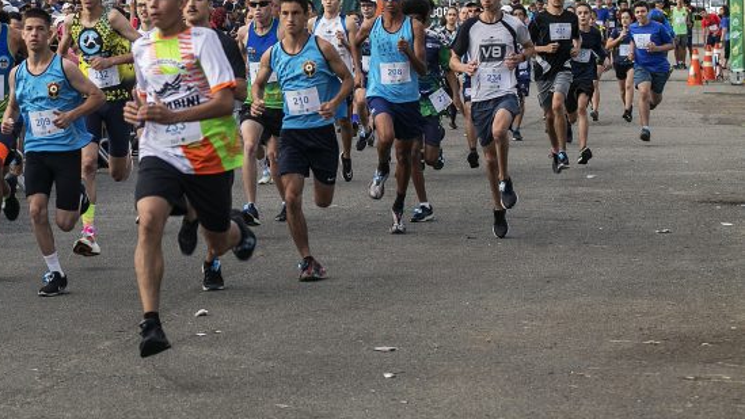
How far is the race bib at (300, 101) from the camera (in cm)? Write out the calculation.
Edges: (284, 101), (320, 101)
Physical span ≈ 23.8 cm
Span in pixels = 320 - 284 = 36 px
Focal length ≈ 1640 px
Distance = focal length × physical span / span in pixels = 1640 × 23.8 / 36 = 1084.2 cm
